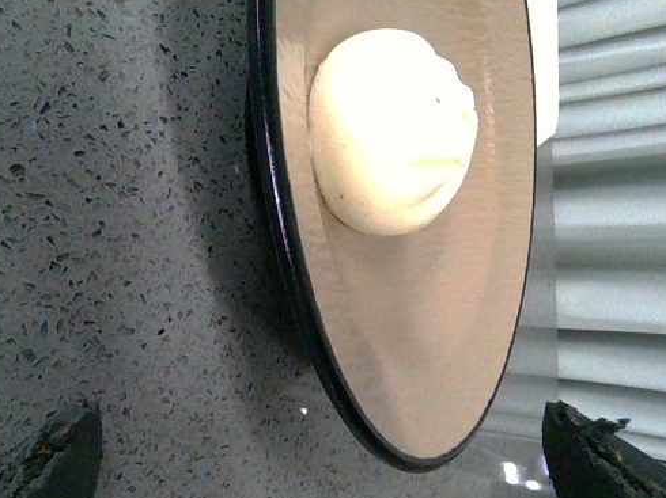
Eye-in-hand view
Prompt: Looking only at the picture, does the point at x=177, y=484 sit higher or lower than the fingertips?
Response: lower

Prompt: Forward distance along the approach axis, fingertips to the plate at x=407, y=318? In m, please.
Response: 0.096 metres

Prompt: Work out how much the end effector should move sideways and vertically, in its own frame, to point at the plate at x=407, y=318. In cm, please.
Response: 4.4 centimetres to the right, 3.9 centimetres down

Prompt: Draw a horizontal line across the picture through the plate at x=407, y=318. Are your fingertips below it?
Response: yes

